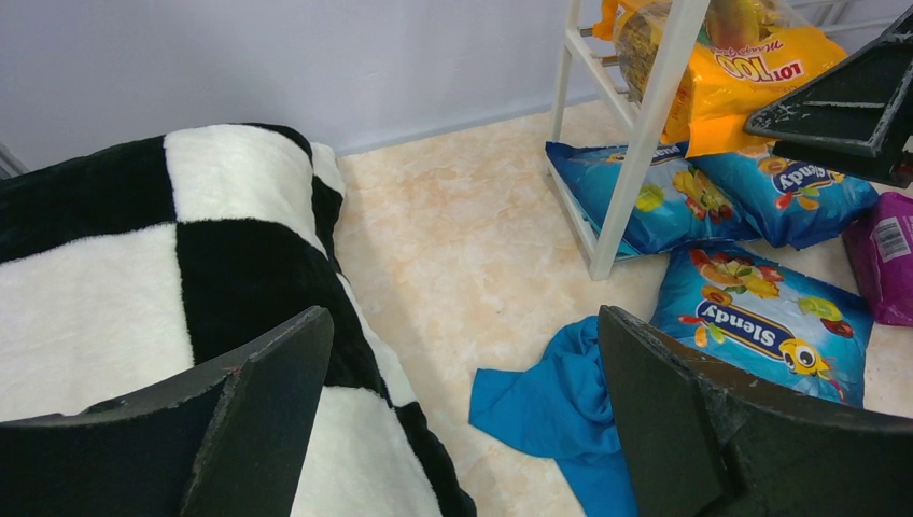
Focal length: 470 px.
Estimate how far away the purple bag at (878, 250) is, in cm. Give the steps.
Real size ≈ 12.5 cm
Opposite edges: (878, 201), (878, 321)
Size in pixels = 321 - 201 = 120 px
Distance = focal length × real size / size in pixels = 470 × 12.5 / 120 = 49.0 cm
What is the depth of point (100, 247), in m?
0.308
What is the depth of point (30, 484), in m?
0.050
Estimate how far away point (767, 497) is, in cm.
6.7
